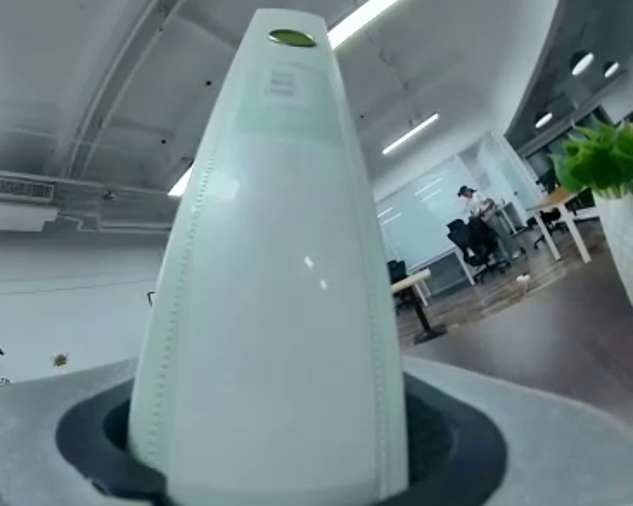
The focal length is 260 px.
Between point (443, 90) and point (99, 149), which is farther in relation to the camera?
point (443, 90)

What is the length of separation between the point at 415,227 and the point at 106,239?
563.7cm

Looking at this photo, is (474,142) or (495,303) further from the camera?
(474,142)

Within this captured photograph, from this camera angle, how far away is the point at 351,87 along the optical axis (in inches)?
150.13

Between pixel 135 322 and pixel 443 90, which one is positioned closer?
pixel 135 322

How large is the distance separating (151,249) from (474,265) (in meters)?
5.24

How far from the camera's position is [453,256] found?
16.741ft

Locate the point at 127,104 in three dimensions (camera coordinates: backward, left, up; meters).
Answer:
(-2.197, 2.120, 1.665)

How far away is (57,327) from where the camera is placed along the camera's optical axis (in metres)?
2.16

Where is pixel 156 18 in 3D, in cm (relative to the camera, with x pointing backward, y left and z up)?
(-143.9, 131.2, 199.6)

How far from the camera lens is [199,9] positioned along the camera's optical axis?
5.462 ft

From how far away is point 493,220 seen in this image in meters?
4.12

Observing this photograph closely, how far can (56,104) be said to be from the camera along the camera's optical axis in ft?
5.14

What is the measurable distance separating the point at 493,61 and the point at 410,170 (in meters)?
2.69

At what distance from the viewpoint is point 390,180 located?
5.67 meters

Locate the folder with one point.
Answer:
(279, 297)

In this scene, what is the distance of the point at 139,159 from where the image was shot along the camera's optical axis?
307.8 cm

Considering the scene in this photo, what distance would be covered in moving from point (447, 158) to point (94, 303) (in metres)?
6.64
